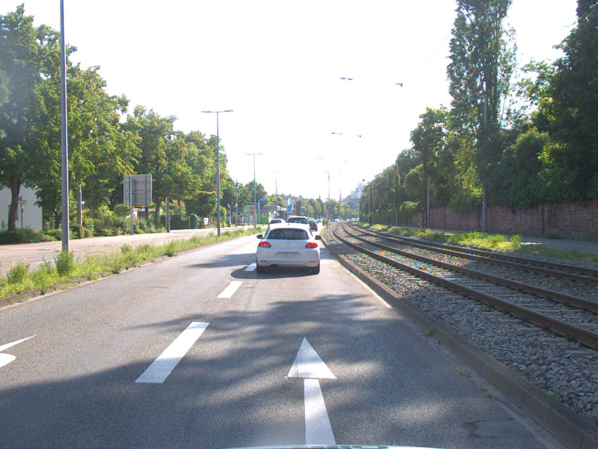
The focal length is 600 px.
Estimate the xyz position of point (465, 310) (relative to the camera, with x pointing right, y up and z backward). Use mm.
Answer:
(2387, -1174, -8600)

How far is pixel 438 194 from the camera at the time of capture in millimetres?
67546

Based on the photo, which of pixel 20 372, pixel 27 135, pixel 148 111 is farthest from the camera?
pixel 148 111

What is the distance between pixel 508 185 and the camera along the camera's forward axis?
42.4 meters

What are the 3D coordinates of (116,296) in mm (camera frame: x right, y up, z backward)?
(-3382, -1277, -11246)

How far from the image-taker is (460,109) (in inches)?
1906

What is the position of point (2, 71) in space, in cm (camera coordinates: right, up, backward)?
(-1529, 752, -3133)

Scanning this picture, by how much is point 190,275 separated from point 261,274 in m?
1.82

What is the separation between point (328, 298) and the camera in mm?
11190

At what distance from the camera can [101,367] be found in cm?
596

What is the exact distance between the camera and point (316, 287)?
12882mm

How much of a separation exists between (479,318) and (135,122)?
6610 cm

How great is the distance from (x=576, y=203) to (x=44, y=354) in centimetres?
3023

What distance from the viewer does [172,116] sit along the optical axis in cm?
7633

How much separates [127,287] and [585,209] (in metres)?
25.0

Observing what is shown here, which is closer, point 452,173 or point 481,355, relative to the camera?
point 481,355

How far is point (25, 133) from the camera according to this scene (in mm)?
37238

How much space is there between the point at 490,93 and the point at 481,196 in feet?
26.7

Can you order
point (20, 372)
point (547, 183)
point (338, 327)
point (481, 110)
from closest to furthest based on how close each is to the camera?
point (20, 372), point (338, 327), point (547, 183), point (481, 110)

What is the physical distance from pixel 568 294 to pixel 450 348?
173 inches

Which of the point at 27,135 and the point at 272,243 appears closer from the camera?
the point at 272,243

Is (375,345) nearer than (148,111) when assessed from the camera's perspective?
Yes

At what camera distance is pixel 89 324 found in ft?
27.6
